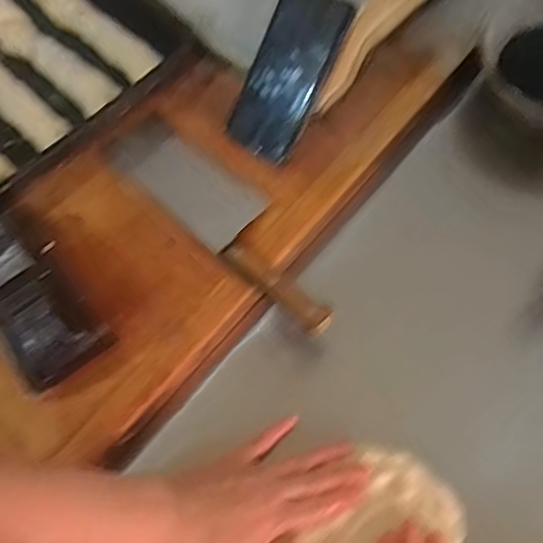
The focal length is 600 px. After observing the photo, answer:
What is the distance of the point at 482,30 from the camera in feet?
2.120

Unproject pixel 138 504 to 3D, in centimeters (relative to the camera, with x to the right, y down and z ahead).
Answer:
(-9.2, 16.1, 41.5)

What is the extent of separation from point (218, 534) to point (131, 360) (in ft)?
0.557

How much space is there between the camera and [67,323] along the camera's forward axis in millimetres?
486

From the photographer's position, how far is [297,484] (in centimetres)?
48.7

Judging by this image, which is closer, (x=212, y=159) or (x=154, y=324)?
(x=154, y=324)

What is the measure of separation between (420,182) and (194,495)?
0.445 metres

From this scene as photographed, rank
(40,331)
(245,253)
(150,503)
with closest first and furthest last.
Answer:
1. (150,503)
2. (40,331)
3. (245,253)

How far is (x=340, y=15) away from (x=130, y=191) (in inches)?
10.38

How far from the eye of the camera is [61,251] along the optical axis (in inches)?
23.26

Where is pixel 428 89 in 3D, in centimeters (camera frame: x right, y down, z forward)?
(16.8, -19.5, 64.5)

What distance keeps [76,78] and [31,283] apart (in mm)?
248

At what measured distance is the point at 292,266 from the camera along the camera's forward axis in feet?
1.953

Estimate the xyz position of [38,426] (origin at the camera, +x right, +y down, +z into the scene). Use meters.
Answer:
(-0.194, 0.130, 0.508)

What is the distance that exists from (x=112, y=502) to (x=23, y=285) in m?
0.200

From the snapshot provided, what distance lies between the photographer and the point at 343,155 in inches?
23.99

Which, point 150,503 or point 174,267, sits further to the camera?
point 174,267

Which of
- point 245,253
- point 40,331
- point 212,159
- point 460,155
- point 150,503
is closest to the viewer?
point 150,503

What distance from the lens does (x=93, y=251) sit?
58.5cm

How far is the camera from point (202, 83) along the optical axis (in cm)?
66.9

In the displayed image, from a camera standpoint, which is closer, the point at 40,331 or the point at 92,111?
the point at 40,331

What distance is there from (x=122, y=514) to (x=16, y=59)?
1.803 feet

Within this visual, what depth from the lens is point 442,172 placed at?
70.6 cm
